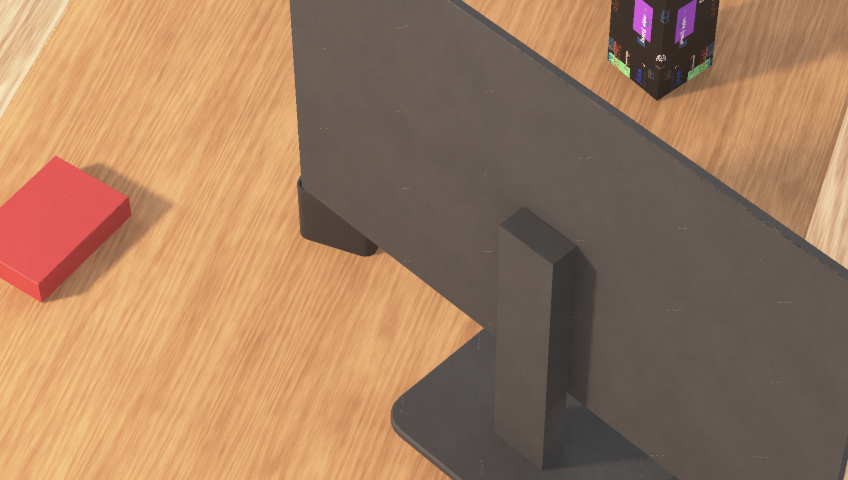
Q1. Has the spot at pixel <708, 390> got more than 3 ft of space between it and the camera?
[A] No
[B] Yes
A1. [B]

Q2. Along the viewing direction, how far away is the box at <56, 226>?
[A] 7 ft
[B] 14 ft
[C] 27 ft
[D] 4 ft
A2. [A]

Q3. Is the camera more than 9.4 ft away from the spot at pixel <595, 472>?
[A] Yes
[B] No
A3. [B]

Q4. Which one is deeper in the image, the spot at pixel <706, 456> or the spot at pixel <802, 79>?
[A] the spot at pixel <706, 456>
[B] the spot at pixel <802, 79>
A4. [B]

